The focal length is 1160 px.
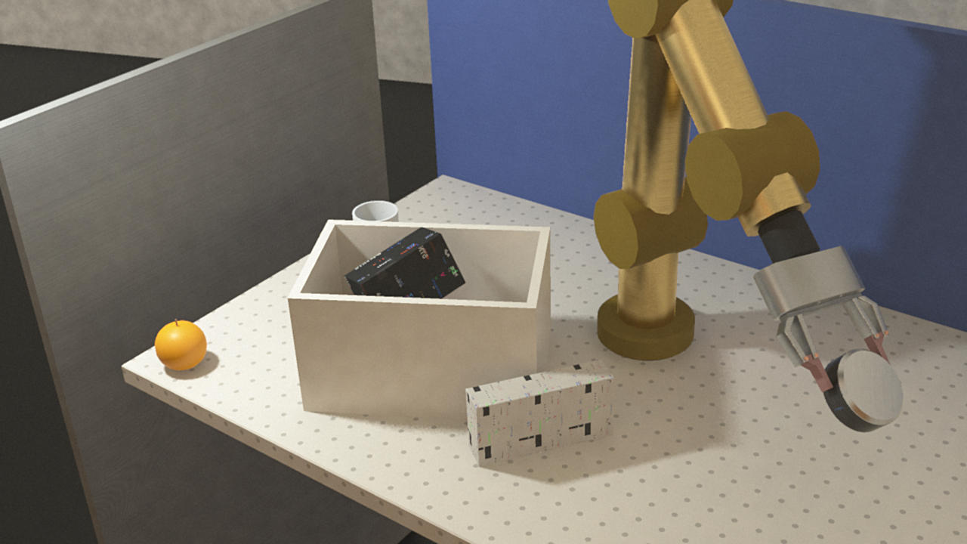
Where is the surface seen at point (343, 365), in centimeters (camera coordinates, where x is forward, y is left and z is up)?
(143.5, 17.4, -11.6)

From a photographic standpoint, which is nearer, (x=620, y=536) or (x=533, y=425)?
(x=620, y=536)

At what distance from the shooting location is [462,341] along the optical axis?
1393 mm

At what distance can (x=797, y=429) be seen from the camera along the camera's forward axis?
1414 millimetres

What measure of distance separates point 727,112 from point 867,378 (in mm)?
324

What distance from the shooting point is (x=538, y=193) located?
6.381ft

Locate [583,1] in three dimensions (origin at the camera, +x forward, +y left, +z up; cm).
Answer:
(172.5, -14.9, 40.3)

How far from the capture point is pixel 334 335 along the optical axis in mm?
1414

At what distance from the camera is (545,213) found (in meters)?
1.923

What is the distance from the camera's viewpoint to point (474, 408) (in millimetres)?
1341

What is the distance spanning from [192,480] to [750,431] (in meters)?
1.018

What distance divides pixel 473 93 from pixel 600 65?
265 millimetres

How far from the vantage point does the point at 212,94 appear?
70.09 inches

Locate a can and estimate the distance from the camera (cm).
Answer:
(863, 391), 120.9 cm

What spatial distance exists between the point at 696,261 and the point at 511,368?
1.601ft

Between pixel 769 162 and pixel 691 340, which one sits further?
pixel 691 340

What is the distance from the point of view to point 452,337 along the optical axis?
1.392 m
